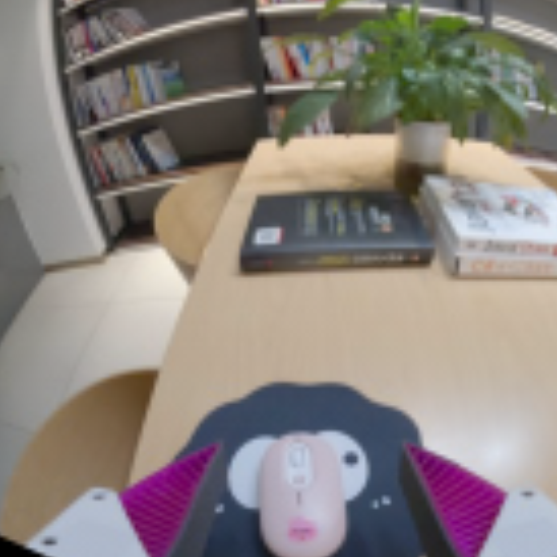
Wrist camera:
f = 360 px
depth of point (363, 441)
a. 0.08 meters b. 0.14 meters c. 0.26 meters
c.
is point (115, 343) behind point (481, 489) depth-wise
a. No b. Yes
b.
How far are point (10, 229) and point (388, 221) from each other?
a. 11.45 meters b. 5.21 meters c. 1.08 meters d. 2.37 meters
d.
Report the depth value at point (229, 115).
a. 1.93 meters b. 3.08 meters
a.
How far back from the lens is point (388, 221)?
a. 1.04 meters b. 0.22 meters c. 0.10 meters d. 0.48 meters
d.
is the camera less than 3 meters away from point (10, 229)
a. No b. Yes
b.
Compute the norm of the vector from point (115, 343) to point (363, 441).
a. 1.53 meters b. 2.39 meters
a.
